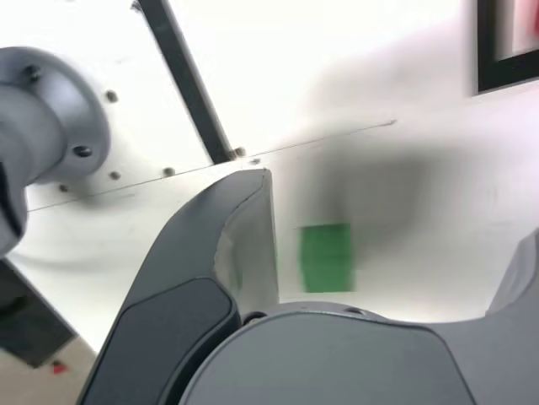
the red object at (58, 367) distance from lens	2227 mm
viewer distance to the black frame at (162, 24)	212 mm
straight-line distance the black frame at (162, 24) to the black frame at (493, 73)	211 mm
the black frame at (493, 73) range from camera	200 mm
